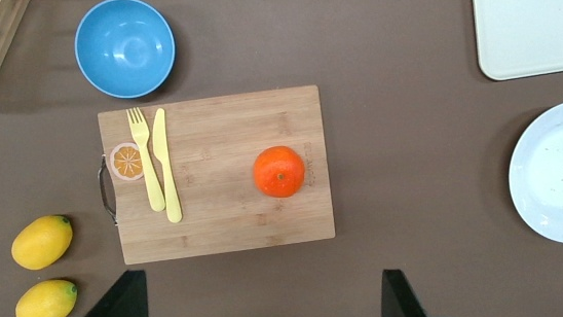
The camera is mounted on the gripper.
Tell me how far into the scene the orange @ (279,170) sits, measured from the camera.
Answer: 54.7cm or so.
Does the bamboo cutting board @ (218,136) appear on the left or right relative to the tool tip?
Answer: Left.
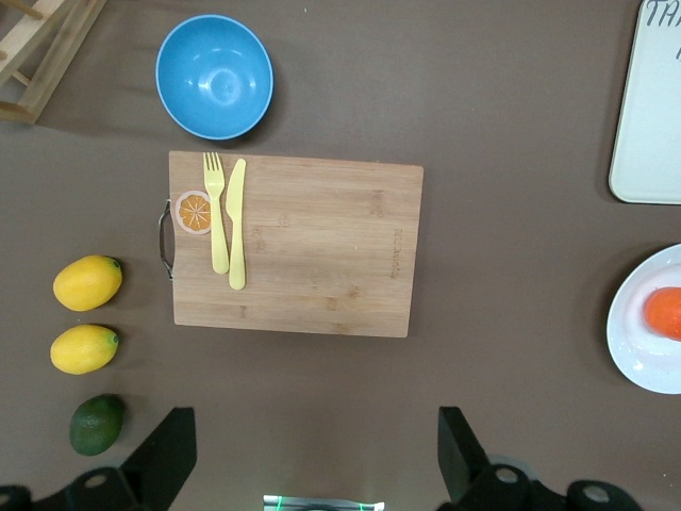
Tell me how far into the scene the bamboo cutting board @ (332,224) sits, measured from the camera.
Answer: 54.8cm or so.
